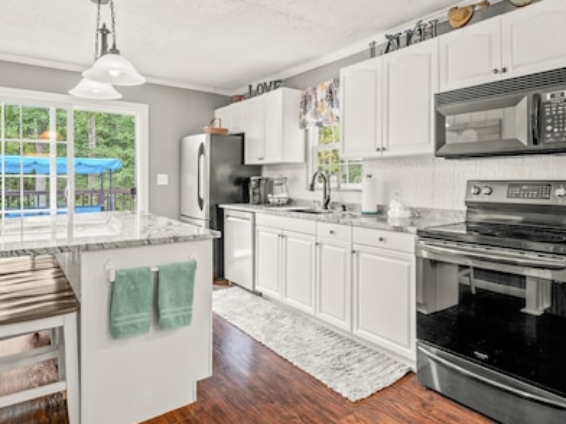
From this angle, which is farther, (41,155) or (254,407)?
(41,155)

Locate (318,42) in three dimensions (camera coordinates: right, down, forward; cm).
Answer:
(31, -150, 360)

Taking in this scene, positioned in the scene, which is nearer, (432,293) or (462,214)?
(432,293)

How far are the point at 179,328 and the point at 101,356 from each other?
0.37 metres

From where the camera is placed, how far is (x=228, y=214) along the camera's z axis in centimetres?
444

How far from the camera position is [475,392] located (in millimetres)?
2168

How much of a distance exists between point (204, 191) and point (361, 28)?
7.77 feet

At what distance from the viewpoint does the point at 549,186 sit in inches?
92.3

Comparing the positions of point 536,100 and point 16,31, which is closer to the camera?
point 536,100

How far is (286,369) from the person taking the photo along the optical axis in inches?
105

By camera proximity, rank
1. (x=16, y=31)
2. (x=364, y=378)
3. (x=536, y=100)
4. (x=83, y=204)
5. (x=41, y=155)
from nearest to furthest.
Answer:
(x=536, y=100) → (x=364, y=378) → (x=16, y=31) → (x=41, y=155) → (x=83, y=204)

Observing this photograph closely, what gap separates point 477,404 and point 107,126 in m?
6.79

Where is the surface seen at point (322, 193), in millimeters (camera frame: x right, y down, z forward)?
(392, -189, 4142)

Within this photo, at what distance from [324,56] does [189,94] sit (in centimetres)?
197

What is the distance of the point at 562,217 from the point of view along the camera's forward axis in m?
2.27

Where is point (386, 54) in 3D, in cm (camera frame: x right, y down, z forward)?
(75, -114, 294)

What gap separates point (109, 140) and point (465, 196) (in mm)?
5544

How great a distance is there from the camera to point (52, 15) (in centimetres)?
302

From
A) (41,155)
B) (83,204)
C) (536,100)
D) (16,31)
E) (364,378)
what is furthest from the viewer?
(83,204)

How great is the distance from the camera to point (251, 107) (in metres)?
4.61

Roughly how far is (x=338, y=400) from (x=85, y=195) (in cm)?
447

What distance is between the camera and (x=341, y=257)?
9.89 feet

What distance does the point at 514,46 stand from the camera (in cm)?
221
